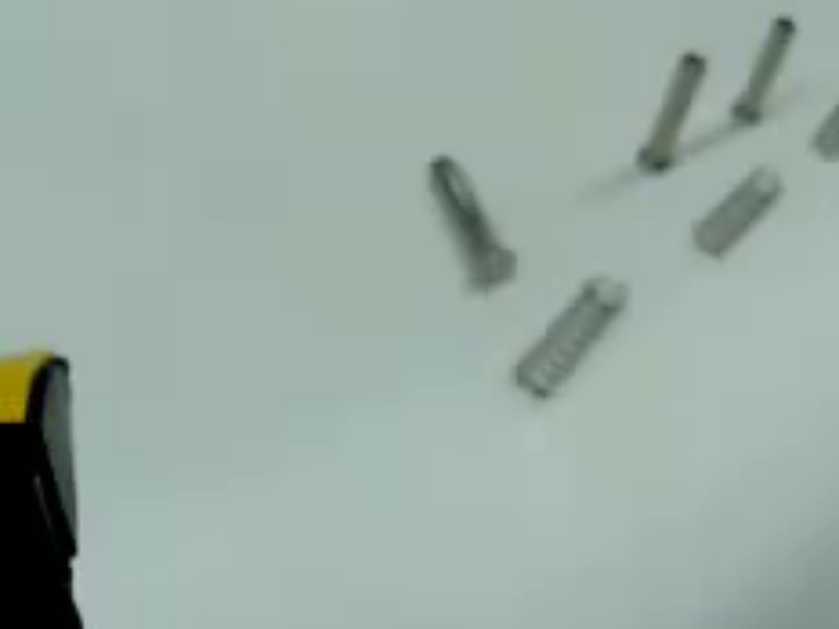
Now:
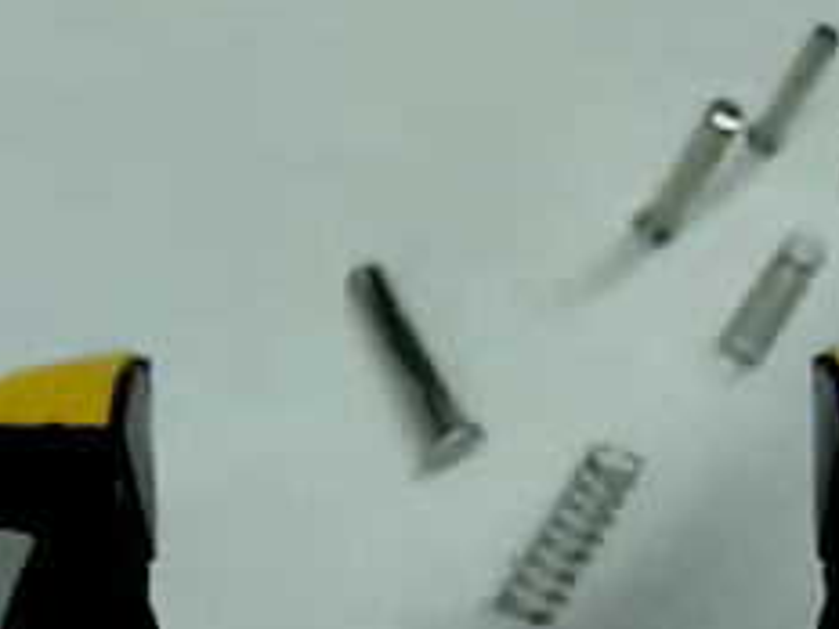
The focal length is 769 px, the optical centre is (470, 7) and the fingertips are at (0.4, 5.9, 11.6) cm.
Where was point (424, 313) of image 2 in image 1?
[479, 193]
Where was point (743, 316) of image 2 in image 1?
[714, 215]
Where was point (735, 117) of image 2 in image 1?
[708, 61]
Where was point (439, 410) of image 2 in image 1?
[485, 243]
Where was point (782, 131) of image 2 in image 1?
[764, 103]
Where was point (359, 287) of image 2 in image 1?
[433, 173]
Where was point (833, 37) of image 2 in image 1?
[790, 28]
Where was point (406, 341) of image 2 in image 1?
[467, 197]
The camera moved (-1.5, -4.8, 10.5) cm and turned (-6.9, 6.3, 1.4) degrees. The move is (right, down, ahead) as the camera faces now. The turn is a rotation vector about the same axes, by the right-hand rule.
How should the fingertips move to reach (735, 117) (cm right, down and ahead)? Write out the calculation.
Same point in image 1: (708, 61)
Lens distortion: small
With the camera's turn undone = (708, 61) rotated by (6.9, -6.3, -1.4) degrees = (618, -37)
Shift in y = -37 - 117 = -154 px
Pixels from centre = -37 - 7 = -44 px
Depth = (focal length * move down - pixels from centre * move ahead) / shift = (769 * (-4.8) - (-44) * 10.5) / (-154) = (-3691.2 - (-462)) / (-154) = -3229.2 / (-154) = 21.0 cm
Right of the camera ~ 7.6 cm
Down from the camera ~ 3.2 cm
From the fingertips = (right, down, depth) - fingertips = (7.6, 3.2, 21.0) - (0.4, 5.9, 11.6) = (7.2, -2.7, 9.4) cm
If I closed now, would that point be between the fingertips? no
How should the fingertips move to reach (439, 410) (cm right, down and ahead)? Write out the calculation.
Same point in image 1: (485, 243)
Lens distortion: too large to triangulate
Estimated depth ~ 17.4 cm
Right of the camera ~ -0.8 cm
Down from the camera ~ 10.1 cm
From the fingertips = (right, down, depth) - fingertips = (-0.8, 10.1, 17.4) - (0.4, 5.9, 11.6) = (-1.2, 4.2, 5.8) cm
If I closed now, would that point be between the fingertips? no
